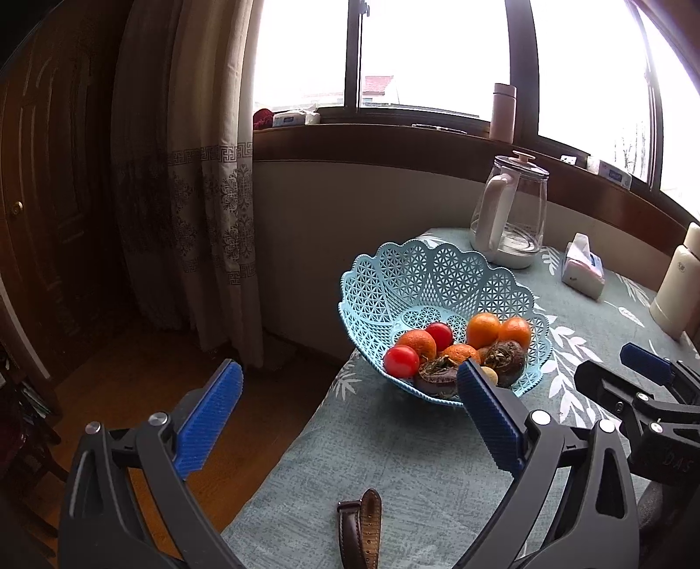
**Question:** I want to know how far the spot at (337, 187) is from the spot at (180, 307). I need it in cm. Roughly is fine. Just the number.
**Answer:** 100

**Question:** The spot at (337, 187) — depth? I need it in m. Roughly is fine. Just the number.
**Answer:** 0.74

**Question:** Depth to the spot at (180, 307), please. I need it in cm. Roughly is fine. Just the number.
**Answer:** 117

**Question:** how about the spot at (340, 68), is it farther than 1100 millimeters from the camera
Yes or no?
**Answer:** No.

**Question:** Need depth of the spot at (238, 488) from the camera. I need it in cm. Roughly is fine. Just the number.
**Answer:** 65

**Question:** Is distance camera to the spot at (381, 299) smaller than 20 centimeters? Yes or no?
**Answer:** No.

